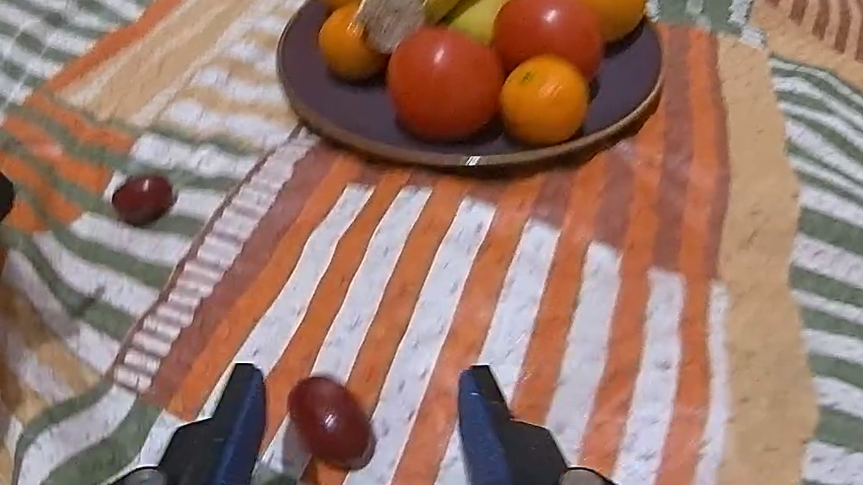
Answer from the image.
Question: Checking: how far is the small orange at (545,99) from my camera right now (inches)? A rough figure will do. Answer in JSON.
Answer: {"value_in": 7}

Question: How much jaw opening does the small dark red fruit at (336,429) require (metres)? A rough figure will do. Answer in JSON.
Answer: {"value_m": 0.02}

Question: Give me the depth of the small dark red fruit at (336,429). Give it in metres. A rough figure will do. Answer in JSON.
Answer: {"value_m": 0.14}

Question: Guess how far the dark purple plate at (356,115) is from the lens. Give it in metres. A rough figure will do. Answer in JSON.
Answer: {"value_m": 0.23}

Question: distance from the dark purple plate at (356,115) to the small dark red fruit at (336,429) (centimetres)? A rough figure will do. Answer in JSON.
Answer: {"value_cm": 14}

